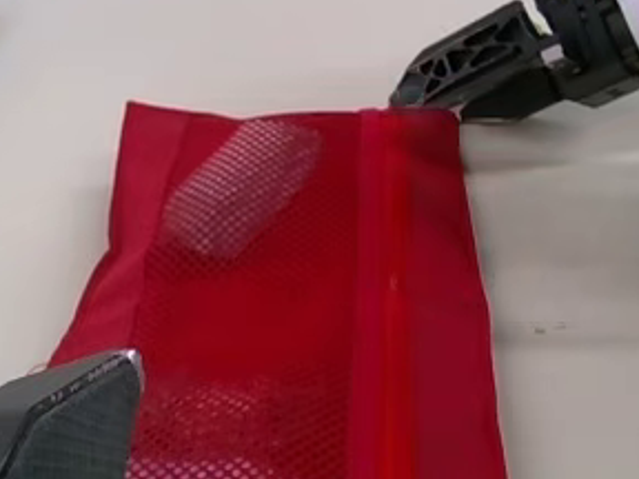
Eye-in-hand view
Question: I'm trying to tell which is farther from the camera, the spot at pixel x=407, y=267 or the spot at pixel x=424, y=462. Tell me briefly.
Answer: the spot at pixel x=407, y=267

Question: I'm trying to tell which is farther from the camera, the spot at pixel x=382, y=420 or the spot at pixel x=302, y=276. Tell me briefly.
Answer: the spot at pixel x=302, y=276

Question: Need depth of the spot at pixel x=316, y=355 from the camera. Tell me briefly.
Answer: Roughly 31cm from the viewpoint.

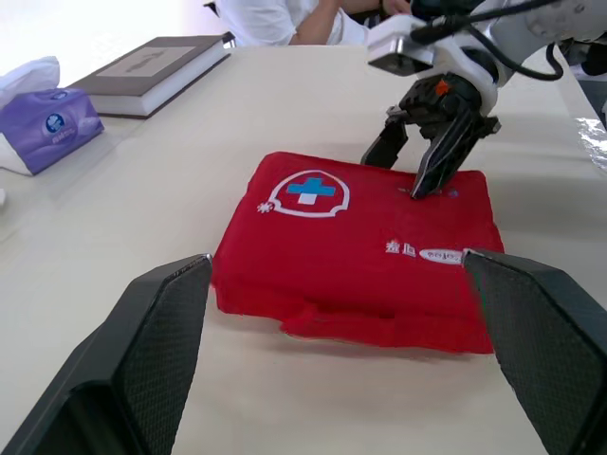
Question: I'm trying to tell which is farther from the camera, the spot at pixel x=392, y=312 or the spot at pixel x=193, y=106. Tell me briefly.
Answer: the spot at pixel x=193, y=106

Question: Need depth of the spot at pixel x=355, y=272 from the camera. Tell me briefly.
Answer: Roughly 21cm from the viewpoint.

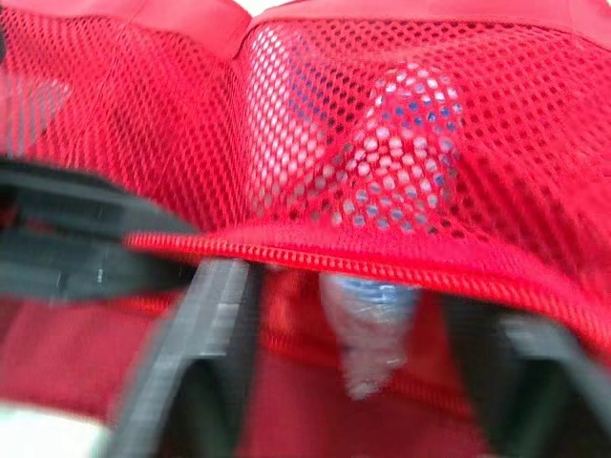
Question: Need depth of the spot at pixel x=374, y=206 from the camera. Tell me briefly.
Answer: Roughly 9cm from the viewpoint.

